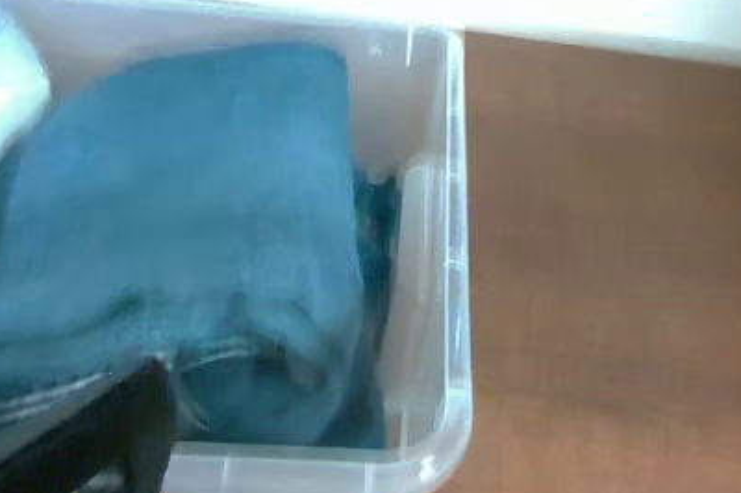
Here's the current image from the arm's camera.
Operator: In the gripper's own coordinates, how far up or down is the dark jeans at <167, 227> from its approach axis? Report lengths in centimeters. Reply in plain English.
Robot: The gripper's vertical error to the dark jeans at <167, 227>, expressed in its own frame, is 5.0 cm down.
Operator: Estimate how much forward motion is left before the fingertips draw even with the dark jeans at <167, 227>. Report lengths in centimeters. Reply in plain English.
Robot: The approach depth from the fingertips to the dark jeans at <167, 227> is about 13.8 cm.
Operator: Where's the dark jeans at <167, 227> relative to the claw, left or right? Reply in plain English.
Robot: To reach the dark jeans at <167, 227>, the hand has to go left.
